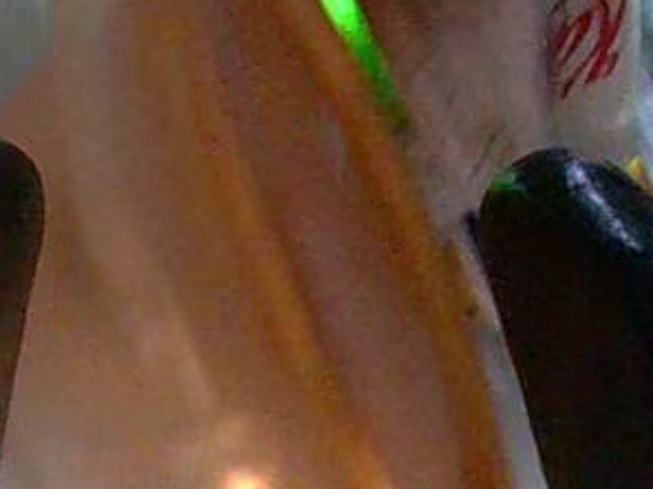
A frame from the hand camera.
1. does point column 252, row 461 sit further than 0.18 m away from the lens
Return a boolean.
False
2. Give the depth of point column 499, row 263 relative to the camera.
~0.103 m
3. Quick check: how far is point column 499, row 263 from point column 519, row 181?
~0.010 m
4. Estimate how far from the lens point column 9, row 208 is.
~0.084 m
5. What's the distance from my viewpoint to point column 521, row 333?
~0.098 m
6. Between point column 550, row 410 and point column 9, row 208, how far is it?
~0.056 m
